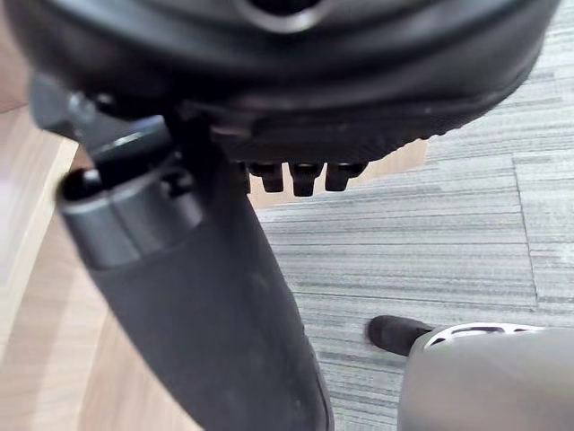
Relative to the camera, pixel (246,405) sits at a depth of 7.1 centimetres.
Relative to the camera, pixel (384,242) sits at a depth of 60.4 centimetres.
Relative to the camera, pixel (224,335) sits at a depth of 6.3 centimetres.
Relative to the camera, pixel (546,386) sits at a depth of 11.6 centimetres.
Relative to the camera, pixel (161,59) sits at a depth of 4.1 centimetres.
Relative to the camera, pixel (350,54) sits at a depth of 4.3 centimetres.
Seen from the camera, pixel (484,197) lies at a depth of 56.4 centimetres.
